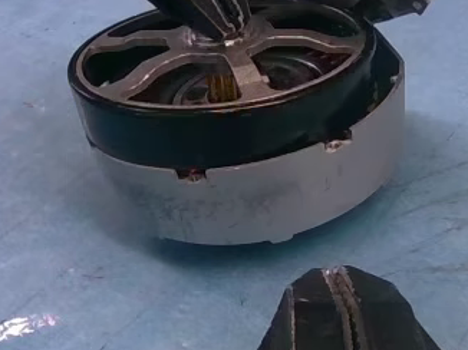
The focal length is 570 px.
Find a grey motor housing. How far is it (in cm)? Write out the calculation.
Position in the image: (246, 187)
Edges: (91, 148), (404, 95)
Size in the image = sqrt((404 - 91)^2 + (148 - 95)^2) = 317 px
True size ≈ 8.5 cm
Distance = focal length * true size / size in the image = 570 * 8.5 / 317 = 15.3 cm
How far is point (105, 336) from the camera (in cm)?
14.7
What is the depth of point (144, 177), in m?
0.144
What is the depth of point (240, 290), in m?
0.151
